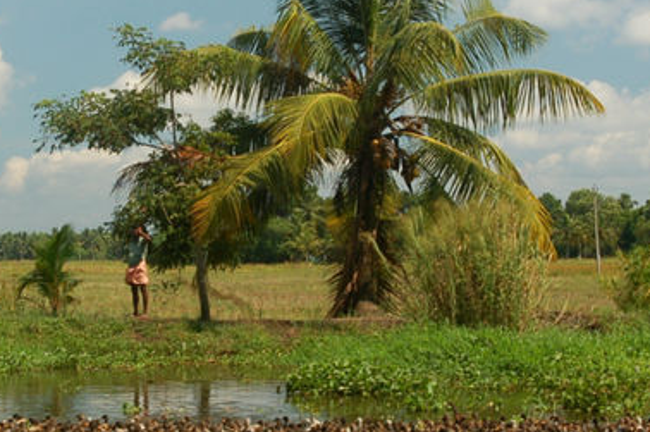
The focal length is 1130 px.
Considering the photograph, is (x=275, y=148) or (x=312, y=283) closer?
(x=275, y=148)

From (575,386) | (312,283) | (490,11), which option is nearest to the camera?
(575,386)

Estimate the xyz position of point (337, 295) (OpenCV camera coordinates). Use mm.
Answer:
(244, 1614, 23238)

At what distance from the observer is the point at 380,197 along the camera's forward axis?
74.7ft

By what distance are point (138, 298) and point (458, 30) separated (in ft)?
30.2

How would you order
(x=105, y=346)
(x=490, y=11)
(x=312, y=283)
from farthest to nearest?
(x=312, y=283)
(x=490, y=11)
(x=105, y=346)

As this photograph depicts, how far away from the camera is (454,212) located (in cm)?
1997

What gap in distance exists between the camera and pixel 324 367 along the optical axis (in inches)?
598

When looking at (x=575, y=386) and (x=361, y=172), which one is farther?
(x=361, y=172)

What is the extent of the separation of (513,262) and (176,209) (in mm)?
6669

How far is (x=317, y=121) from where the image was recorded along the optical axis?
20.5m

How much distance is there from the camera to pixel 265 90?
902 inches

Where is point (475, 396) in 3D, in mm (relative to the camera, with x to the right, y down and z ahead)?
(1897, 2300, 14688)

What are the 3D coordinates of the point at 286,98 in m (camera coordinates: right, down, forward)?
(-0.75, -2.23, 21.56)

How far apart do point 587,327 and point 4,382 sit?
10381 mm

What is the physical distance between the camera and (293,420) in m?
12.3

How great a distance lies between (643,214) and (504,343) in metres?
53.4

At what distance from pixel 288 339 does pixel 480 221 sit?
402cm

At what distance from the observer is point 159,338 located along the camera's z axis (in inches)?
801

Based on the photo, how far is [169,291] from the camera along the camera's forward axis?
102 feet

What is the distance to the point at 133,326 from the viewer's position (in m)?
21.2

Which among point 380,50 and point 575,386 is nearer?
point 575,386

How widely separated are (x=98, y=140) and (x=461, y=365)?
9451 millimetres
